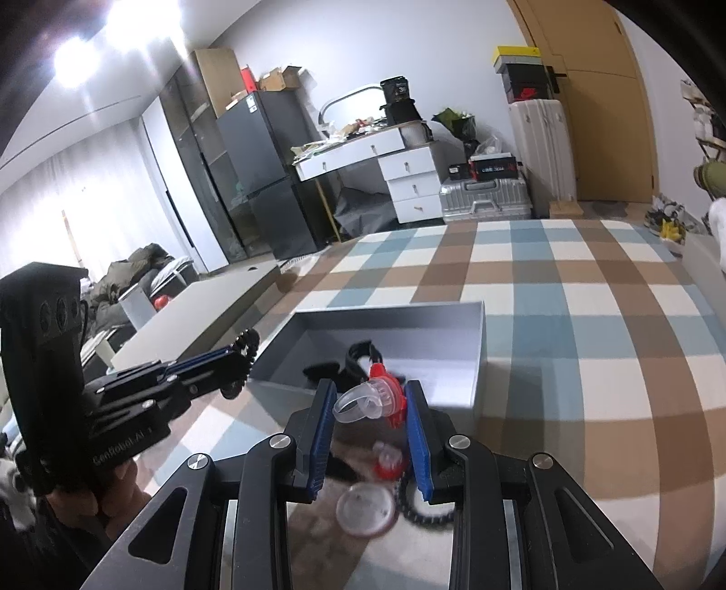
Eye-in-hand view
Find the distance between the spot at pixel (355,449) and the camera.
Somewhere near 20.1 cm.
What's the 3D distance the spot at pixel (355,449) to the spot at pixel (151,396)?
~15.2 cm
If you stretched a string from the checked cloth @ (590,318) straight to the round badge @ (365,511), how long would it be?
Approximately 27.0 cm.
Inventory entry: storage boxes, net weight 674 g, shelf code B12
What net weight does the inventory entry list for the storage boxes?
The inventory entry lists a net weight of 674 g.
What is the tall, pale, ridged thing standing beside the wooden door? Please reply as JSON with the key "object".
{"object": "suitcase"}
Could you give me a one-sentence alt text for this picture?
Two grippers work over an open box and small items on a checked tablecloth in a cluttered room.
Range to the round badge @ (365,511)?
The round badge @ (365,511) sits about 15.3 cm away.
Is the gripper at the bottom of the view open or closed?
Closed on a red and clear item
